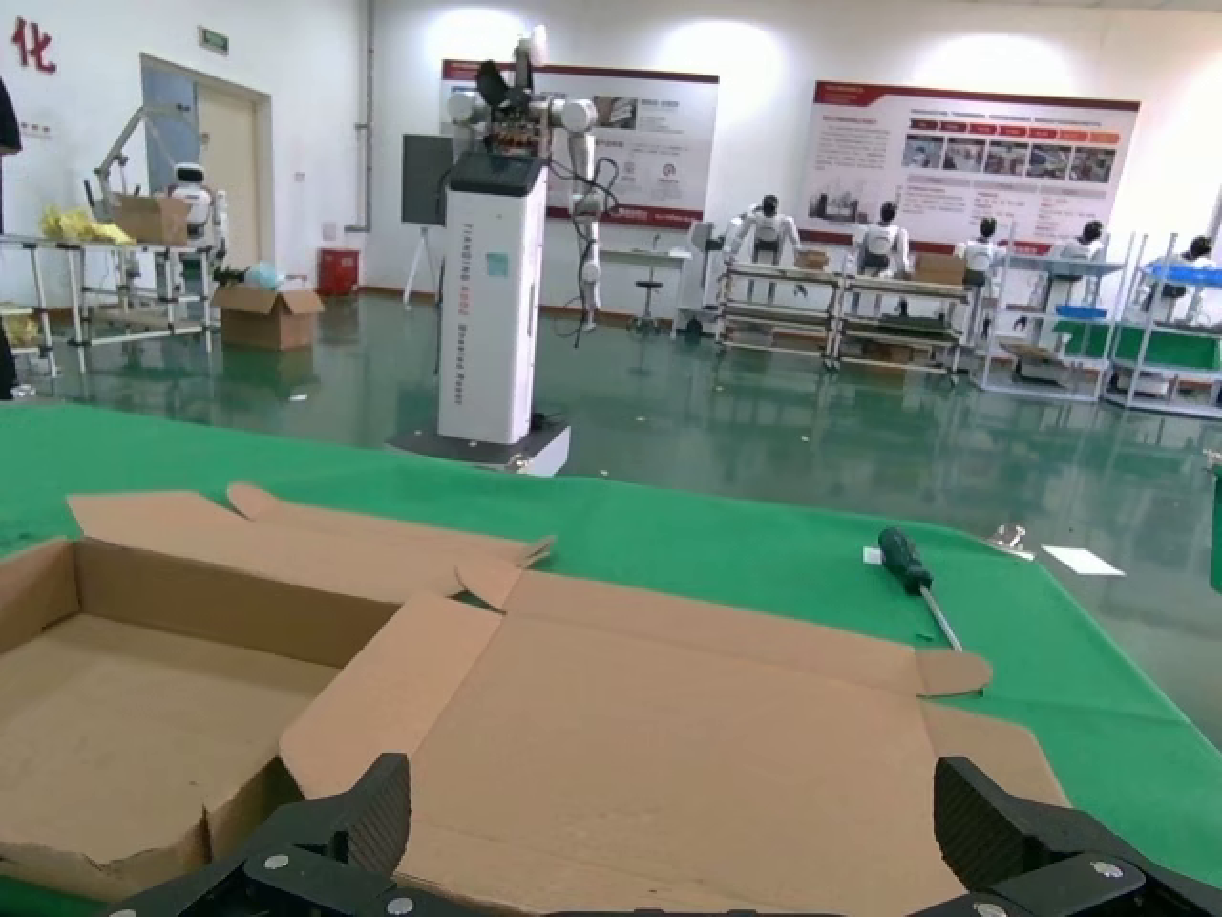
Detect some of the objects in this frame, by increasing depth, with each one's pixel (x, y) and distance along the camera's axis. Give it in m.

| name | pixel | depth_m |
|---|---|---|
| brown cardboard box | [571, 744] | 0.333 |
| open cardboard box | [571, 744] | 0.333 |
| brown cardboard box | [155, 663] | 0.438 |
| screwdriver | [900, 554] | 0.660 |
| white robot | [510, 142] | 2.588 |
| white paper piece | [1081, 560] | 2.959 |
| brown cardboard box | [159, 220] | 4.515 |
| metal shelf rack | [123, 314] | 4.613 |
| brown cardboard box | [256, 318] | 5.093 |
| white robot | [209, 207] | 5.153 |
| metal shelf rack | [1148, 310] | 5.460 |
| metal shelf rack | [1081, 379] | 6.069 |
| wall poster board | [1043, 169] | 6.186 |
| brown cardboard box | [928, 268] | 6.331 |
| white robot | [774, 232] | 6.466 |
| brown cardboard box | [804, 258] | 6.497 |
| wall poster board | [657, 127] | 6.637 |
| black stool | [646, 323] | 6.916 |
| red bin | [338, 268] | 7.017 |

